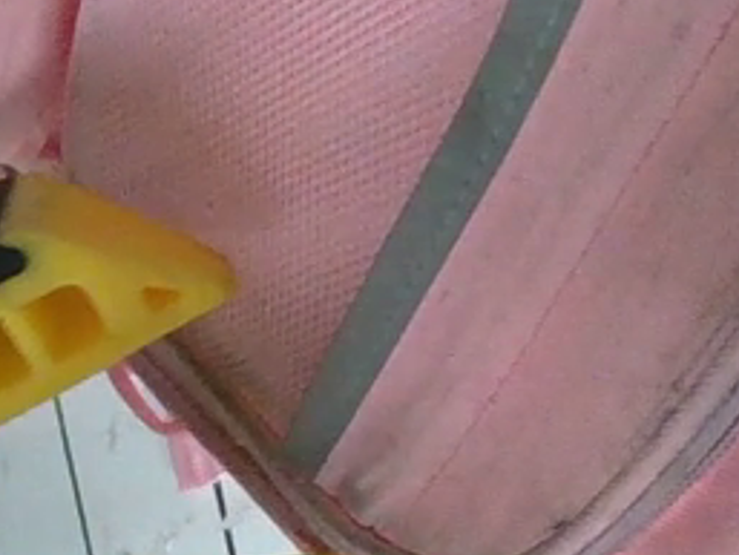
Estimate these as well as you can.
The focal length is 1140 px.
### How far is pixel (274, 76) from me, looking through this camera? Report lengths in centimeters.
19.5 cm

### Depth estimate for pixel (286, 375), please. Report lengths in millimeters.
209 mm

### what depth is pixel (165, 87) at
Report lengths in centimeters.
21.5 cm

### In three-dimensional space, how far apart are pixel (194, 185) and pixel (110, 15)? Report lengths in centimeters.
3.7 cm

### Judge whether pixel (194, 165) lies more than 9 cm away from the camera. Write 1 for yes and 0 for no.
1

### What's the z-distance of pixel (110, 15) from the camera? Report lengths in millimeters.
222 mm

